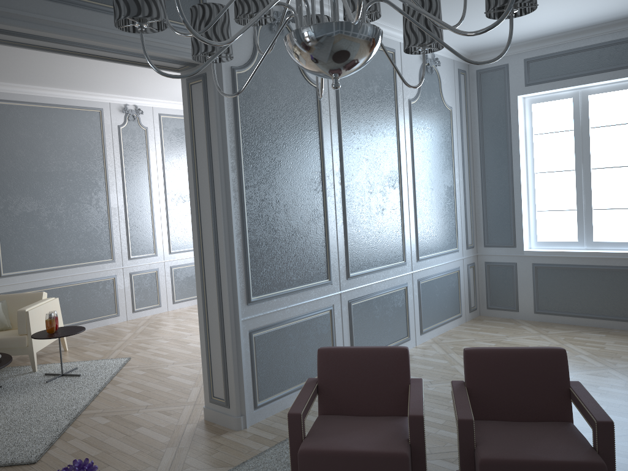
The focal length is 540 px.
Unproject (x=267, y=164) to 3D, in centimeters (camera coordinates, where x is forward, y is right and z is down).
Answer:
(346, -30, -39)

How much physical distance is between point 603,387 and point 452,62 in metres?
3.30

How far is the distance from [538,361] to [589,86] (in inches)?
144

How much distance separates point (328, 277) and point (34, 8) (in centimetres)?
242

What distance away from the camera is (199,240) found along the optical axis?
3.36 metres

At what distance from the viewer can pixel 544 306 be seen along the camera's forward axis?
538 cm

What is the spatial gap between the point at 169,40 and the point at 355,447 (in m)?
2.24

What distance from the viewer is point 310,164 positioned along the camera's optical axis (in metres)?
3.78

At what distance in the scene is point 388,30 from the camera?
14.8 ft

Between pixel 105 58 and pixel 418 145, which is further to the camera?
pixel 418 145

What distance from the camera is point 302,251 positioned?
3.71 m

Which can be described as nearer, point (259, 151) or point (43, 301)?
point (259, 151)

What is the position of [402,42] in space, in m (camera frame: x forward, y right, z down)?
(4.71, 0.77, -1.59)

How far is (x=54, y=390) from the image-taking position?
4.19 meters

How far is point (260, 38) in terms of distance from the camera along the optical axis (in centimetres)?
343

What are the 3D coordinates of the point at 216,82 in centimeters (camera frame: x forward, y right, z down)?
(156, -28, -41)

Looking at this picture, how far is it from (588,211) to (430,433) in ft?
10.5

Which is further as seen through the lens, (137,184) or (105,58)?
(137,184)

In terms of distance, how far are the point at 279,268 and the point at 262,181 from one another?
579 millimetres

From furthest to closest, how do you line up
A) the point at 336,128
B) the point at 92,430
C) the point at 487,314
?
1. the point at 487,314
2. the point at 336,128
3. the point at 92,430

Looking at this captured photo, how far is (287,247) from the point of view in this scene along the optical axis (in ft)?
11.8

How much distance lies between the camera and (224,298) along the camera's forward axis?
3.26m

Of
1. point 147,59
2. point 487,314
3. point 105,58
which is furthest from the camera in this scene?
point 487,314
